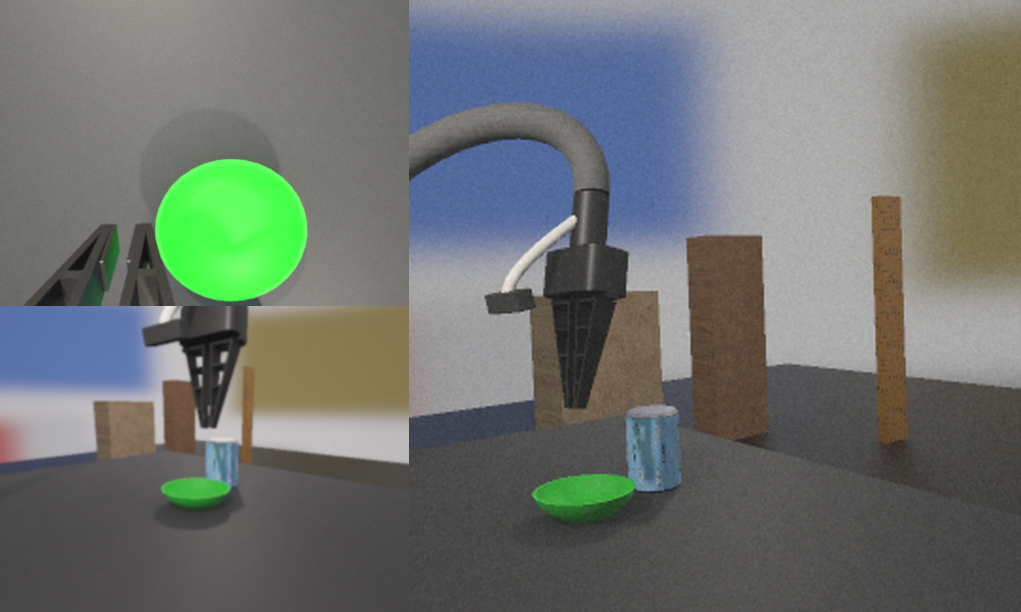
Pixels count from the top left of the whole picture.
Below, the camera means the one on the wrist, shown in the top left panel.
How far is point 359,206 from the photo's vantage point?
27.5 centimetres

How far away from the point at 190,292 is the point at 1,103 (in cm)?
26.2

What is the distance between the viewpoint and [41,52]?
24.8cm

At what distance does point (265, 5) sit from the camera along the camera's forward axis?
245 mm

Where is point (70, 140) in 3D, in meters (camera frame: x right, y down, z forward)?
(-0.128, -0.012, 0.261)

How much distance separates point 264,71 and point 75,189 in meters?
0.211

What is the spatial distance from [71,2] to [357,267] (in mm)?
364

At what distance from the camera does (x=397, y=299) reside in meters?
0.291

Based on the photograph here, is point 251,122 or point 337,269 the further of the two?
point 337,269

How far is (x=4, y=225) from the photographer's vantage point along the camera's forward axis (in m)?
0.274

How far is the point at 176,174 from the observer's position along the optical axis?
268 mm

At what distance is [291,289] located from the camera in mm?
288

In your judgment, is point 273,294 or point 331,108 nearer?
point 331,108

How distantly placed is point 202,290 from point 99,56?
230 mm

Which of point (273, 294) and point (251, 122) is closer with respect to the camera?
point (251, 122)

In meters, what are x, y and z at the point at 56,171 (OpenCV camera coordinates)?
(-0.145, 0.019, 0.266)

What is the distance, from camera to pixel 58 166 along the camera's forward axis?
0.265m
